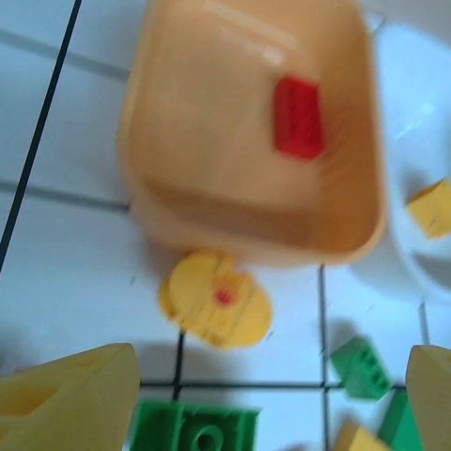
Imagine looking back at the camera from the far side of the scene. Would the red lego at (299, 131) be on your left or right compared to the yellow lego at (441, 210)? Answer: Right.
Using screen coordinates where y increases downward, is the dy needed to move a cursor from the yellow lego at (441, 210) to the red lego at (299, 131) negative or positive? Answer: Negative.
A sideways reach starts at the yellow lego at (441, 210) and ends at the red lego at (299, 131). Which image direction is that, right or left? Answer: Left.
